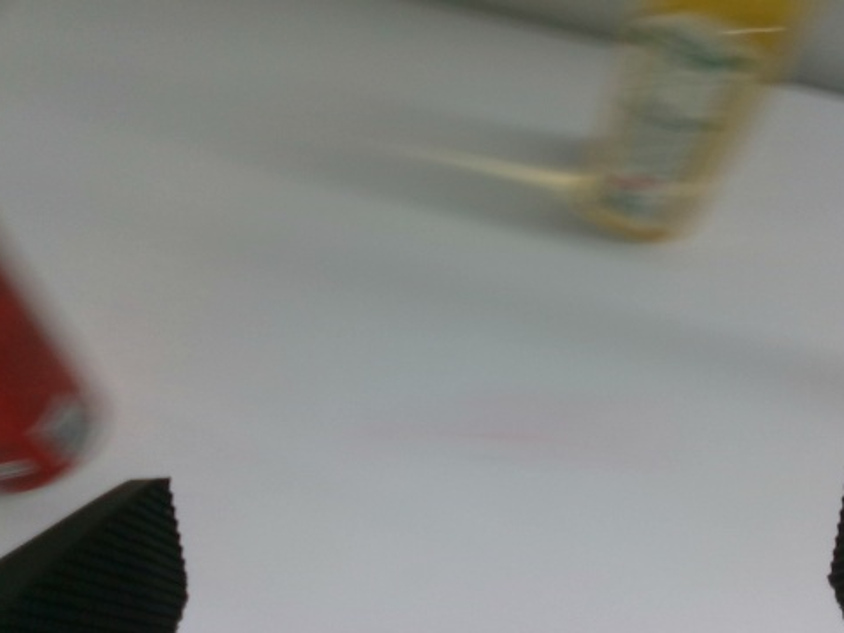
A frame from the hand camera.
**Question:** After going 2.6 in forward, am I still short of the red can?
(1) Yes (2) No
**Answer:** (1)

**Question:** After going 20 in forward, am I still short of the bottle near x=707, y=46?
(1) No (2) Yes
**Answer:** (1)

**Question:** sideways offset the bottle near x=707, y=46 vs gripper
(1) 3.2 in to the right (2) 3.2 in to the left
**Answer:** (1)

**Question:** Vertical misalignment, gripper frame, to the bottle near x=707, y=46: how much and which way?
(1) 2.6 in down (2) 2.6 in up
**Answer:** (2)

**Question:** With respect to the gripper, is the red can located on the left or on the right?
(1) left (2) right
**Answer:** (1)

